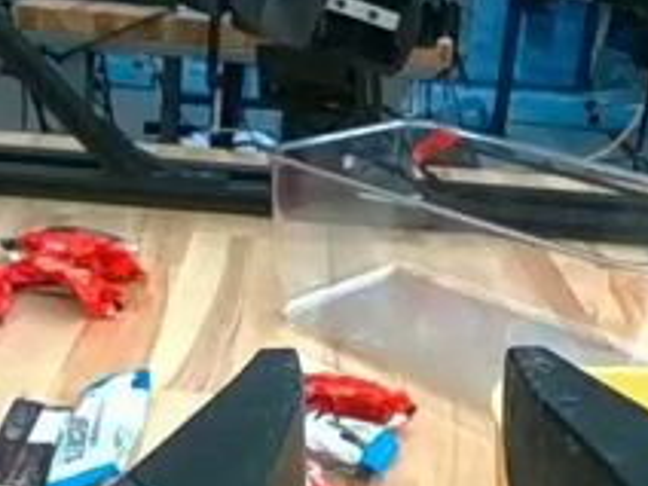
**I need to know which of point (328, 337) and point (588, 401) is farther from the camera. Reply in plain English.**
Point (328, 337) is farther.

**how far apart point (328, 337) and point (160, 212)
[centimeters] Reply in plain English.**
~24.0 centimeters

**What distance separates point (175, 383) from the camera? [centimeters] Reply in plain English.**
Maybe 50.2 centimeters.

